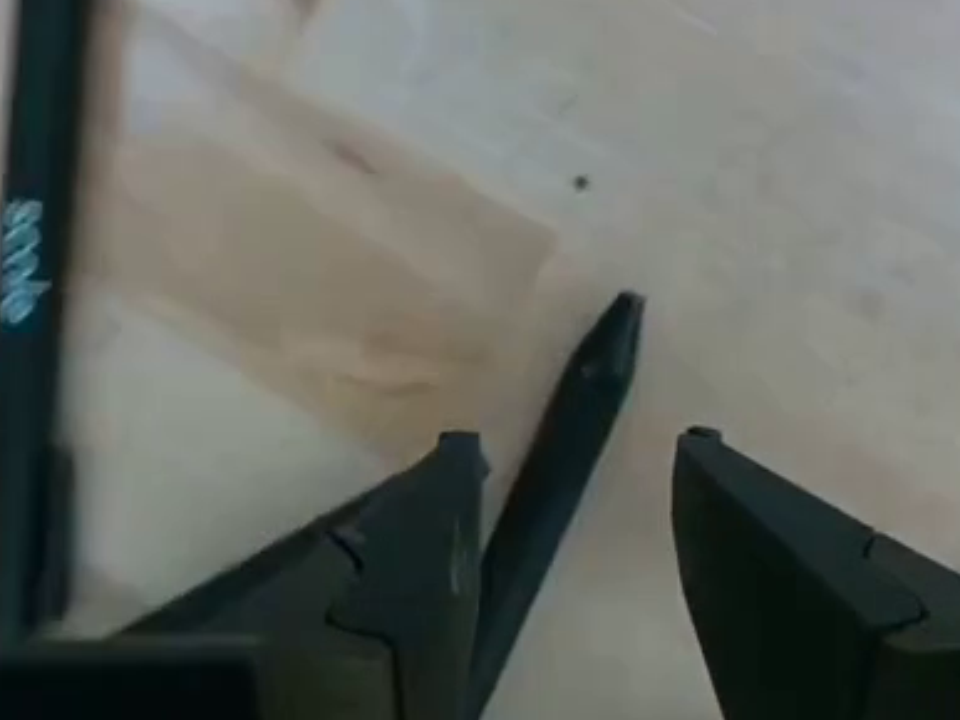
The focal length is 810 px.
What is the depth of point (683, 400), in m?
0.128
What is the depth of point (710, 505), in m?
0.090
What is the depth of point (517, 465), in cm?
13.2
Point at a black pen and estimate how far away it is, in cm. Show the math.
Pixel: (574, 403)
Edge pixels: (474, 660), (633, 294)
Size in pixels = sqrt((633 - 474)**2 + (660 - 294)**2) = 399 px
Actual size ~ 6.2 cm
Distance from the camera = focal length * actual size / size in pixels = 810 * 6.2 / 399 = 12.6 cm
